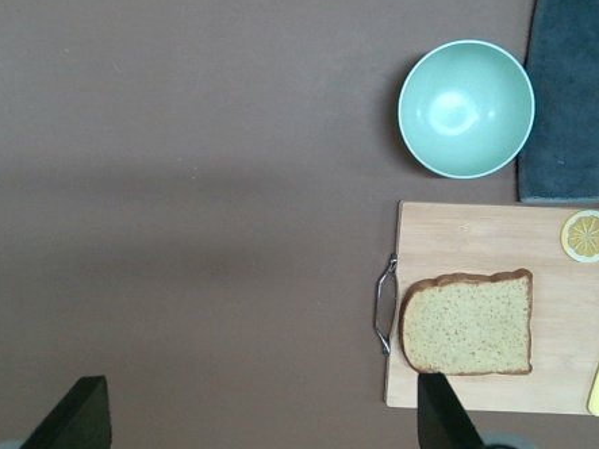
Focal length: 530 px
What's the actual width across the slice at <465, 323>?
14.6cm
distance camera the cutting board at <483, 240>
56.6cm
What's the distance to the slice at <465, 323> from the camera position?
57.8cm
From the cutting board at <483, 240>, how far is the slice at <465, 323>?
9.6cm
